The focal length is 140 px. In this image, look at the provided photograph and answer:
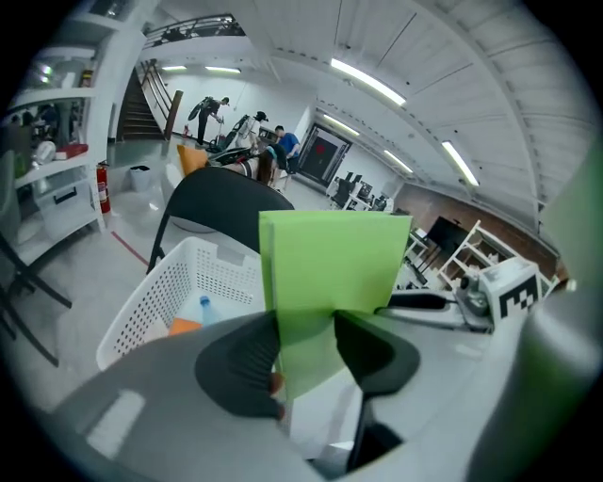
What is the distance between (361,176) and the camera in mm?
3251

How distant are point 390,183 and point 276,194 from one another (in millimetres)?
6936

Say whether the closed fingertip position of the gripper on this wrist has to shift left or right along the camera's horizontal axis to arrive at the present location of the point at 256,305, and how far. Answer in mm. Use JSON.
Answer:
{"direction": "left", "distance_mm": 163}

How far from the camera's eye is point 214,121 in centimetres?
284.3

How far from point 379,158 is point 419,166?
1.743 metres

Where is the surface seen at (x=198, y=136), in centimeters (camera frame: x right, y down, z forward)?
(-282.5, -272.9, 269.8)

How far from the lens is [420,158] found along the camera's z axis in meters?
3.239

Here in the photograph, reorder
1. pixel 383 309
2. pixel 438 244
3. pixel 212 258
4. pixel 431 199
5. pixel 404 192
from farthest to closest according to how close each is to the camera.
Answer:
pixel 404 192 > pixel 431 199 > pixel 438 244 > pixel 212 258 > pixel 383 309

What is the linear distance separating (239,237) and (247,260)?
0.250ft

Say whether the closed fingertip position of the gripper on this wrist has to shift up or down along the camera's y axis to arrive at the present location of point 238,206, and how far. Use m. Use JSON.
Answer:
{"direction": "up", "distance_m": 0.151}

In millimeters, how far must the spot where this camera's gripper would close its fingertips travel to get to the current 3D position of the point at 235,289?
396

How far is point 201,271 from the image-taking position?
1.216ft

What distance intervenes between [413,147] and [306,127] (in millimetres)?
3379

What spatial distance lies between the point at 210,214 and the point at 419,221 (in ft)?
18.428

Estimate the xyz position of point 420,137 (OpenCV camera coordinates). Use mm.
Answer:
(2690, -2413, 2337)

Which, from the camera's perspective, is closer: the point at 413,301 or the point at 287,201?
the point at 413,301

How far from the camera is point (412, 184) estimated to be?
5.043m

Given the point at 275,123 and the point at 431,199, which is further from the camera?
the point at 431,199

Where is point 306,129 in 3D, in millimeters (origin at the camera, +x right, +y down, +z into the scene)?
(27, -3895, 4227)

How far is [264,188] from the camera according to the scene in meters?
0.391

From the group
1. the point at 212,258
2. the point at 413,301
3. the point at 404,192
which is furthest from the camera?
the point at 404,192

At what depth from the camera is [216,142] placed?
9.779 ft

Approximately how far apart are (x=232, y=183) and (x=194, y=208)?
13.9 centimetres

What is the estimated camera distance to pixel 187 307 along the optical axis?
338 millimetres

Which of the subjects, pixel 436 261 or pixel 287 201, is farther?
pixel 436 261

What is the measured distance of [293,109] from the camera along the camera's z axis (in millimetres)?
2888

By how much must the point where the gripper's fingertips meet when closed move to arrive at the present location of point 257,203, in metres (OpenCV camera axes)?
(-0.146, -0.159, 0.280)
